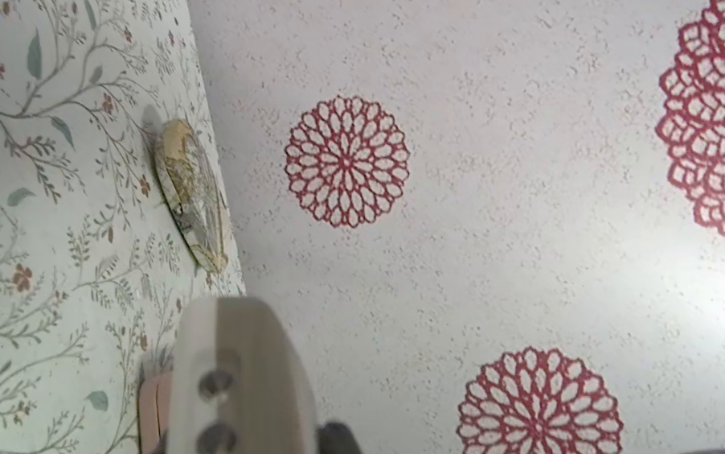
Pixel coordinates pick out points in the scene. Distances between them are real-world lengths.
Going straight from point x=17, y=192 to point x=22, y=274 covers 3.9 centimeters.
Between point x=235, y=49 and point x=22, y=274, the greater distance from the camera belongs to point x=235, y=49.
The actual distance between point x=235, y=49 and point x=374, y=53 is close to 19.1 centimeters.
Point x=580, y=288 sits 79.7 centimeters from the camera.
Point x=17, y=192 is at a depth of 25.3 centimeters.
